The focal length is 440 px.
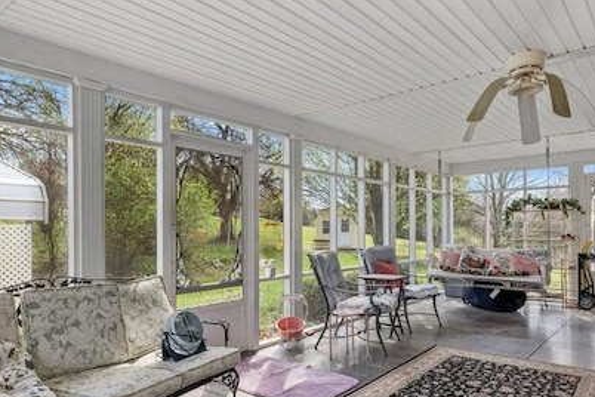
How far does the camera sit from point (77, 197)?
11.7 ft

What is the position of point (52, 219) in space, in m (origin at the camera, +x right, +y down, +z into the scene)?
(-1.88, 0.18, 3.50)

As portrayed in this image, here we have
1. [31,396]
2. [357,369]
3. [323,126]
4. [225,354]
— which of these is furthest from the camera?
[323,126]

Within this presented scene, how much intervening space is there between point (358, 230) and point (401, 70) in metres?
3.28

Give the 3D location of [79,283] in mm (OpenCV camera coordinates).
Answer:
(-1652, 658, 3395)

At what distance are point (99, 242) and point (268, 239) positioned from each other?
206 cm

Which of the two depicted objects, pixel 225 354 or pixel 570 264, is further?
pixel 570 264

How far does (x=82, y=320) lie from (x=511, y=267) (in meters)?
5.91

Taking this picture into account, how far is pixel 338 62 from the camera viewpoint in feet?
12.3

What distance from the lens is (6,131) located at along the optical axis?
335 centimetres

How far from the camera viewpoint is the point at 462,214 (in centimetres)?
897

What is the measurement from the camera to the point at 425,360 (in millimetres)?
4272

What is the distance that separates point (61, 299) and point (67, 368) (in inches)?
18.0

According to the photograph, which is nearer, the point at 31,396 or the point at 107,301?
the point at 31,396

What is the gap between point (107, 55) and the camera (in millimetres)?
3711

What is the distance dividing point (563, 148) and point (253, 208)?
221 inches

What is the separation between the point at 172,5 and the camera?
2.86m

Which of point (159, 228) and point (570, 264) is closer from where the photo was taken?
point (159, 228)

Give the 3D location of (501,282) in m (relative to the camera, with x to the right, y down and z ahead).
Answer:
(3.02, 1.25, 6.30)

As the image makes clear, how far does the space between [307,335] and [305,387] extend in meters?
1.88

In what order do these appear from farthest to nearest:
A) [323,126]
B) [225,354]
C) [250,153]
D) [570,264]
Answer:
1. [570,264]
2. [323,126]
3. [250,153]
4. [225,354]

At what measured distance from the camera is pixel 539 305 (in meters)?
7.14

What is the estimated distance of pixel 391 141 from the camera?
697 cm
